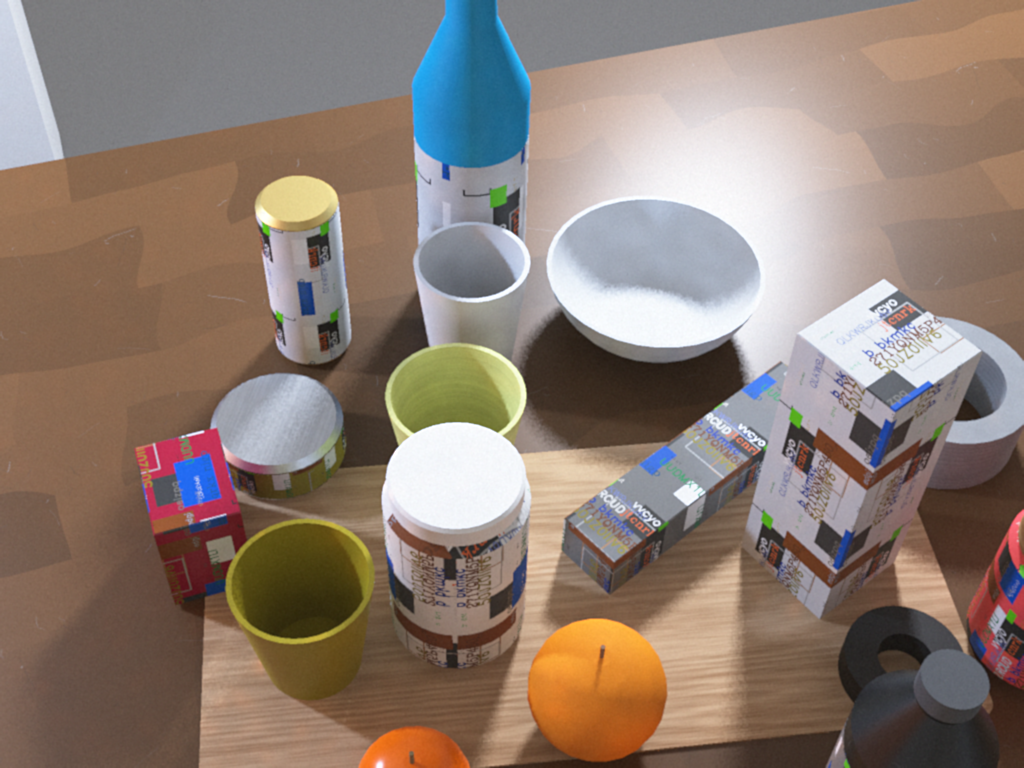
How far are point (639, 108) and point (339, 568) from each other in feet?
1.814

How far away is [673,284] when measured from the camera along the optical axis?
3.282 feet

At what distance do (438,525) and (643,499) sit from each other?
18.5 centimetres

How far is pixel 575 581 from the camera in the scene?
829mm

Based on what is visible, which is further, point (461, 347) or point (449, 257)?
point (449, 257)

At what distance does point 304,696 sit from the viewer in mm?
766

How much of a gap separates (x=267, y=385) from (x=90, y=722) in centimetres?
24.0

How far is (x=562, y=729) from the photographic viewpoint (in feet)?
2.333

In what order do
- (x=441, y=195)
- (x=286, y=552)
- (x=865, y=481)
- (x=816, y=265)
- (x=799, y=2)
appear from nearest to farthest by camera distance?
(x=865, y=481), (x=286, y=552), (x=441, y=195), (x=816, y=265), (x=799, y=2)

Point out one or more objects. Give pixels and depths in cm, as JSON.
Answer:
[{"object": "cup", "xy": [304, 601], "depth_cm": 79.3}, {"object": "can", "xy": [280, 435], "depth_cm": 85.5}]

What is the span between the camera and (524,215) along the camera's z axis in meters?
0.927

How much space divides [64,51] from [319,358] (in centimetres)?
176.1

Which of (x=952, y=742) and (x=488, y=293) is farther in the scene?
(x=488, y=293)

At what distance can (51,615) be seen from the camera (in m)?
0.807

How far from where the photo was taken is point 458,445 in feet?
2.362

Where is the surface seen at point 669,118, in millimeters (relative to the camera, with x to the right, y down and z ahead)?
(134, -226, 1142)

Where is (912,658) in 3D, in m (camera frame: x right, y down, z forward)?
(0.239, 0.164, 0.798)

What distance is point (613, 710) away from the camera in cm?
70.3
